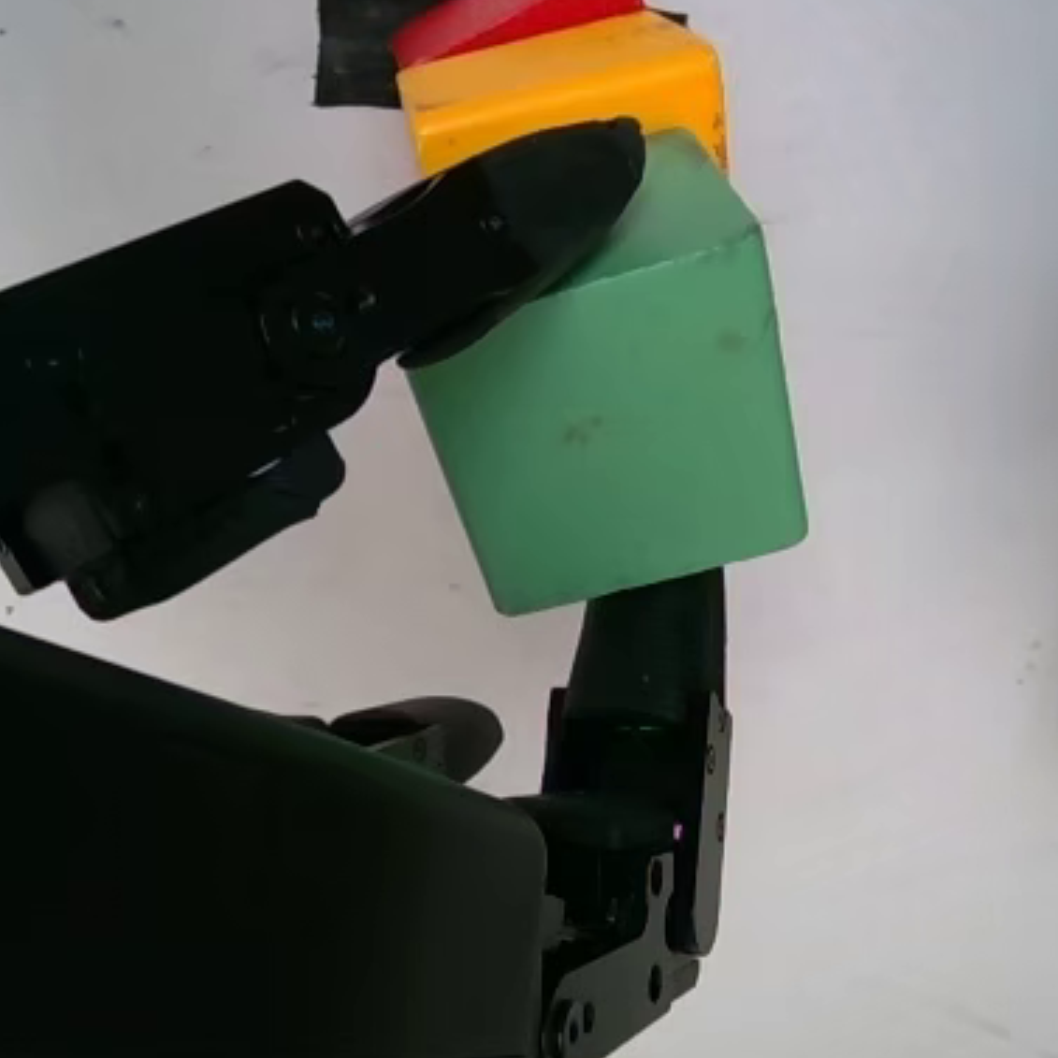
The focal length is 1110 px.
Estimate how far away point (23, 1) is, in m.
0.241
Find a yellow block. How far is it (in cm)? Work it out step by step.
Location: (641, 68)
Edges: (399, 95), (722, 88)
Span in the image = sqrt((722 - 399)^2 + (95 - 88)^2) = 323 px
True span: about 5.3 cm
Distance from the camera = focal length * true span / span in the image = 1110 * 5.3 / 323 = 18.2 cm
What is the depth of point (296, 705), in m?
0.356
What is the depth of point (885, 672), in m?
0.368
